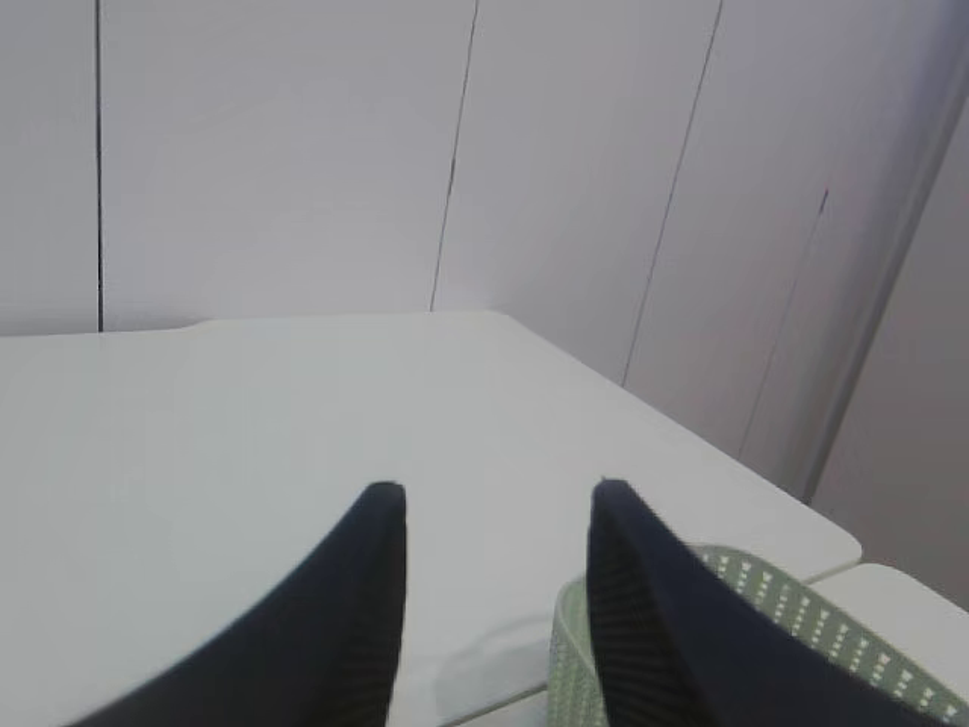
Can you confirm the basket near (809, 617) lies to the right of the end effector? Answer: Yes
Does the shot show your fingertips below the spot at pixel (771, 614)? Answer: No
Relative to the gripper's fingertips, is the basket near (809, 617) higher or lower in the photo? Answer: Lower
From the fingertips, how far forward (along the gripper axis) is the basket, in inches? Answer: 8.8 in
